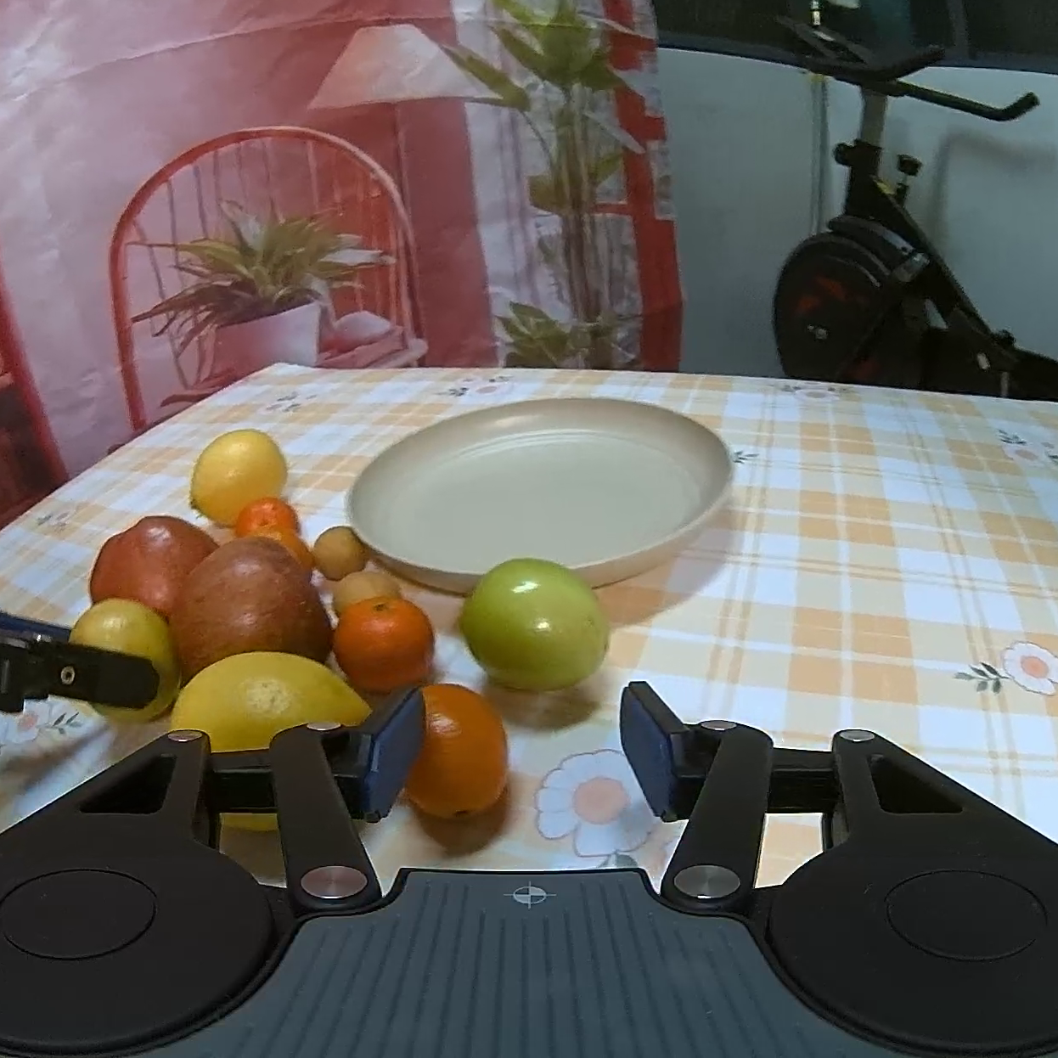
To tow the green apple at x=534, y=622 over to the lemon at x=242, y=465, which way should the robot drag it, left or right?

Left.

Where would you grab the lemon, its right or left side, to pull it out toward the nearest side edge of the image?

Left.

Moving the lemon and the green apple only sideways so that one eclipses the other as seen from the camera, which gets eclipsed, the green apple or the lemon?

The lemon.

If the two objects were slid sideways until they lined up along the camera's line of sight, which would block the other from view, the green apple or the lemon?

The green apple.

